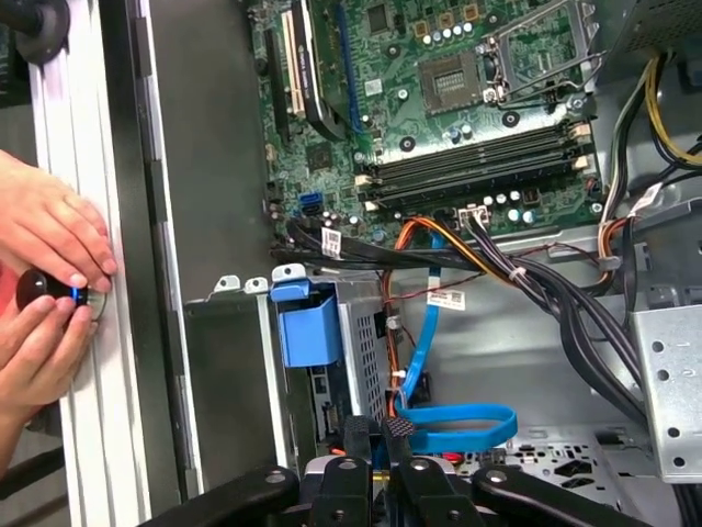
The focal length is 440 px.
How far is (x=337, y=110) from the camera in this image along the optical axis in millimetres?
308

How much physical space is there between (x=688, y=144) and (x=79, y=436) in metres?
0.602

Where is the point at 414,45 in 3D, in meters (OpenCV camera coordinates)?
(0.050, -0.173, 0.333)

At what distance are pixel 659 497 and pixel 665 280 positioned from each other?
0.350ft

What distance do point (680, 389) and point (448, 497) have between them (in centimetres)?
11.0

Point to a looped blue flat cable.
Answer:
(461, 423)

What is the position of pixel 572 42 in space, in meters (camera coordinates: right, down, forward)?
(0.153, -0.156, 0.296)

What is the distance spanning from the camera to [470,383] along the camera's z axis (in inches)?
13.08

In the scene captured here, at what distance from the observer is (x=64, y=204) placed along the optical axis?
0.433m

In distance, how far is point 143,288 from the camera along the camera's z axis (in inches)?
8.36

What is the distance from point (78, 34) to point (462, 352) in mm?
522

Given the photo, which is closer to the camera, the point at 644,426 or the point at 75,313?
the point at 644,426

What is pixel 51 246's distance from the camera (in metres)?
0.416

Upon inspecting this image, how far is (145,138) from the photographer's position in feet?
0.717

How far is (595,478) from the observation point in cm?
24.7

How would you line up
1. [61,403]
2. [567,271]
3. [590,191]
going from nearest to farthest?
[590,191] → [567,271] → [61,403]

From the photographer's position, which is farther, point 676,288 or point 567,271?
point 567,271

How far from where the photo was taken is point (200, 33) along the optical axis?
0.287 metres
